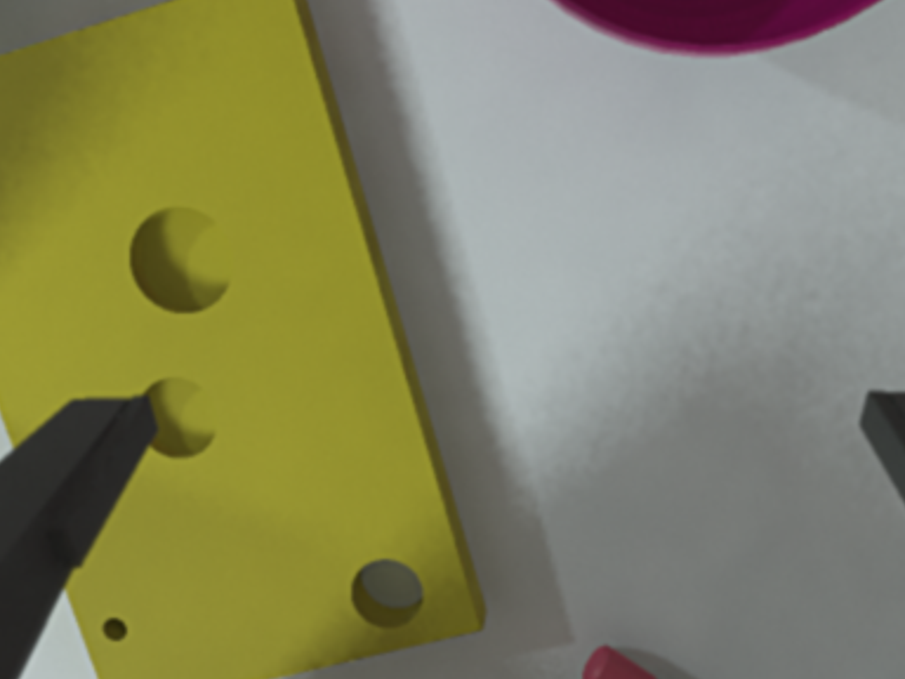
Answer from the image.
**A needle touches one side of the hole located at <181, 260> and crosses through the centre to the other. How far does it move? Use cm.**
About 2.2 cm

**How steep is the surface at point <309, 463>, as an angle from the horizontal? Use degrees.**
About 0 deg

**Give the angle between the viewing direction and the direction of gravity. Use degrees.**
About 10 deg

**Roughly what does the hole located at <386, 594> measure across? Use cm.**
About 1.6 cm

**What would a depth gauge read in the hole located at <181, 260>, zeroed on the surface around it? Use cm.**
About 0.5 cm

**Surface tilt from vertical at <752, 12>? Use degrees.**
About 36 deg

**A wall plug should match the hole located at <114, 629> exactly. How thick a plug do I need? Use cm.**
About 0.6 cm

